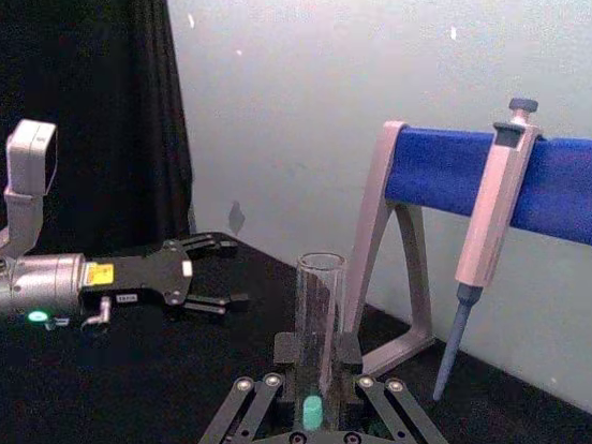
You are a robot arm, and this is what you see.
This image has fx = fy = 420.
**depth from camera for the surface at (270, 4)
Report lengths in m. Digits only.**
0.665

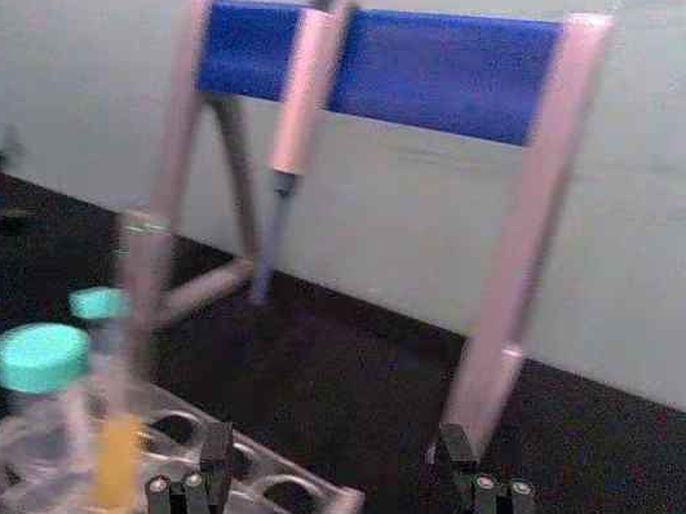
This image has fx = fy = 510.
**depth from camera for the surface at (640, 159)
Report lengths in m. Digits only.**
0.383

